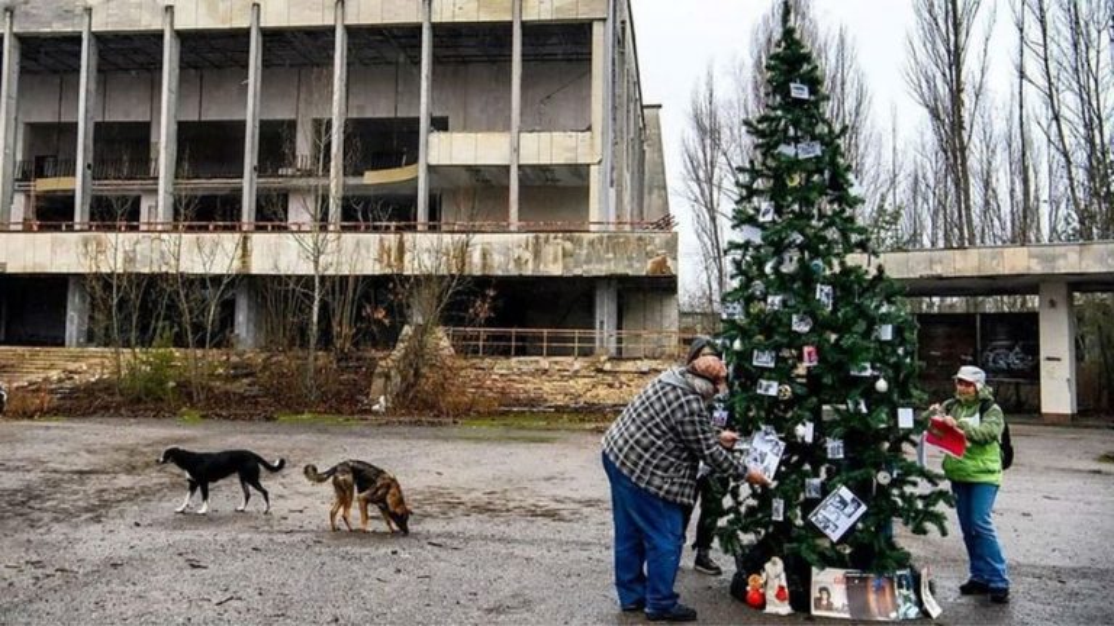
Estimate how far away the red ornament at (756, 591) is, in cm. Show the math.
Endpoints: (755, 574), (755, 608)
Actual size: about 24.3 cm
Size in the image = 608 - 574 = 34 px
Focal length: about 820 px
Distance from the camera = focal length * actual size / size in the image = 820 * 24.3 / 34 = 586.1 cm
